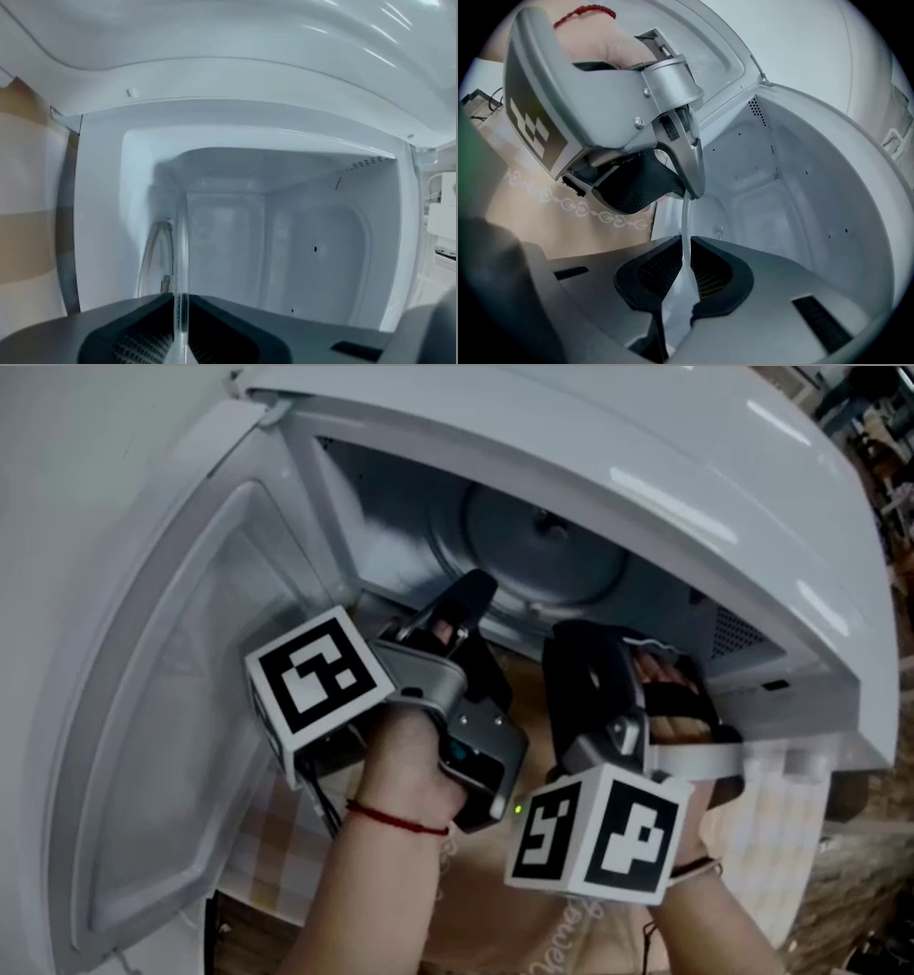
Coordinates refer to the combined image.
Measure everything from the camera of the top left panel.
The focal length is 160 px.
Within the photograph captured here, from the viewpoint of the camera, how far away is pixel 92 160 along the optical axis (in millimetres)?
65

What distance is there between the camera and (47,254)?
42 millimetres

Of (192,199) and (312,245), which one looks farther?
(192,199)

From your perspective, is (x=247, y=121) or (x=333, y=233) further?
(x=333, y=233)

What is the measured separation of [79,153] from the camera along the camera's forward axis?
64 mm

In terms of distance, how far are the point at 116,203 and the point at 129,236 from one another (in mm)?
21

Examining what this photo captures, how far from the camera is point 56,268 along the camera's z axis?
45mm

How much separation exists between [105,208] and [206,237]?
0.906 feet

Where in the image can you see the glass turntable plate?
[181,281]

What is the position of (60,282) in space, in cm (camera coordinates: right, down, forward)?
(-8.3, 4.8, 4.6)

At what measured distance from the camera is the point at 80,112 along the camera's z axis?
0.185ft

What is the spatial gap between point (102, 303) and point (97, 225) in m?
0.043

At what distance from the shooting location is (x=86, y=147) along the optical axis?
6.5cm

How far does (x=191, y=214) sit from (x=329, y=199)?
239 mm

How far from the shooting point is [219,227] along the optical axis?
1.075 feet

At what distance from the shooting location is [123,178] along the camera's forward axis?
69 millimetres

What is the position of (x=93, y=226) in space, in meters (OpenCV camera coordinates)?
(-0.063, 0.019, 0.060)

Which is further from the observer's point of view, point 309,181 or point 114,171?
point 309,181
